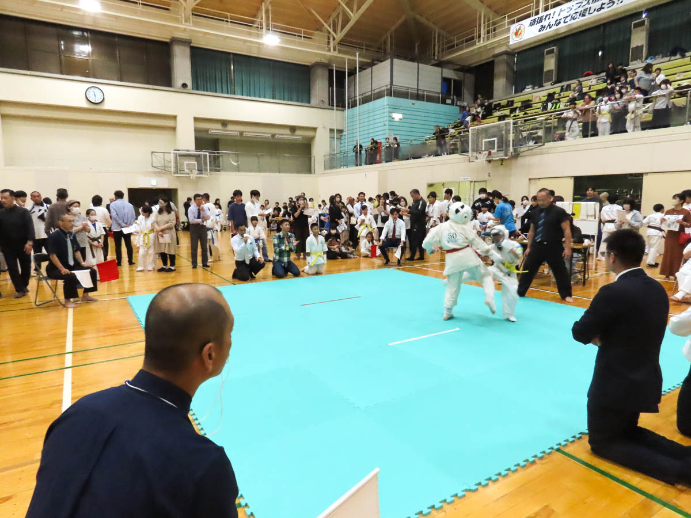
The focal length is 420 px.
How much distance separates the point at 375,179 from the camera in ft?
65.7

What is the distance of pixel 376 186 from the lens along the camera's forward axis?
1992cm

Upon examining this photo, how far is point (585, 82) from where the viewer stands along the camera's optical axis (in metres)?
17.8

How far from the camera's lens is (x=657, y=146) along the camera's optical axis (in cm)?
1084

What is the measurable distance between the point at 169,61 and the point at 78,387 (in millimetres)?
21519

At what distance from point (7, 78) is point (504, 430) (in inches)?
889

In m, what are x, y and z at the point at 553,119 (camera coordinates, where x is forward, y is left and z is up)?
(13.16, -6.58, 4.41)

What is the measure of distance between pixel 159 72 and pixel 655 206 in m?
21.6

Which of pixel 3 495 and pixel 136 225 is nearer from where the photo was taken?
pixel 3 495

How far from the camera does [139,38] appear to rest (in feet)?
66.0

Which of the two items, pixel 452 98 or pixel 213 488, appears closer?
pixel 213 488

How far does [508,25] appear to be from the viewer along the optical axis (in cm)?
1988

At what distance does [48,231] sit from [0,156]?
14.2m

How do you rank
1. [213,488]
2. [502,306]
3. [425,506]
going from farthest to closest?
[502,306], [425,506], [213,488]

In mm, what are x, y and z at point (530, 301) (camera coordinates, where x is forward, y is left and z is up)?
(6711, -2983, -682)

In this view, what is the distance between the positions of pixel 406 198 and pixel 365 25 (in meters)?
10.7

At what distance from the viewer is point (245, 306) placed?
6.42 m

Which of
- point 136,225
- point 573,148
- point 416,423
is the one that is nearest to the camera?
point 416,423

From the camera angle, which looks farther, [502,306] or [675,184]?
[675,184]

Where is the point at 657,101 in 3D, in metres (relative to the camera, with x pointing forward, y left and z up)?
(10.55, -7.91, 4.00)

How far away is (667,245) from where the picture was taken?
776 cm

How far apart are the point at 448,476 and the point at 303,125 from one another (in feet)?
77.6

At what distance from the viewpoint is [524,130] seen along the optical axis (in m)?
13.8
